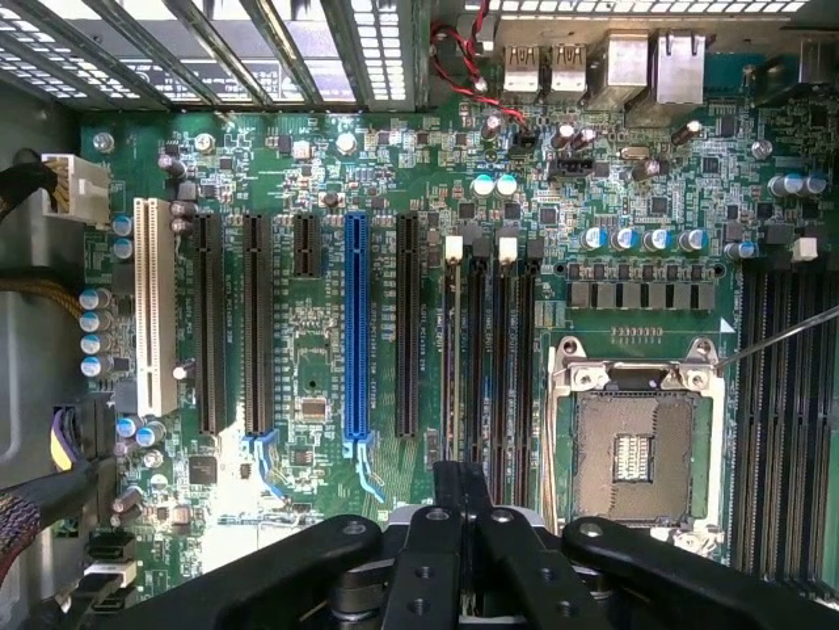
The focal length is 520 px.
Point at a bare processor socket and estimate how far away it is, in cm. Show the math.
Pixel: (639, 453)
Edges: (568, 433), (723, 436)
Span in pixels = sqrt((723 - 568)^2 + (436 - 433)^2) = 155 px
True span ≈ 6.6 cm
Depth = focal length * true span / span in pixels = 520 * 6.6 / 155 = 22.1 cm
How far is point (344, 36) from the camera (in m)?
0.15
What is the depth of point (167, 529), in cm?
22.0
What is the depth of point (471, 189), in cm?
21.1
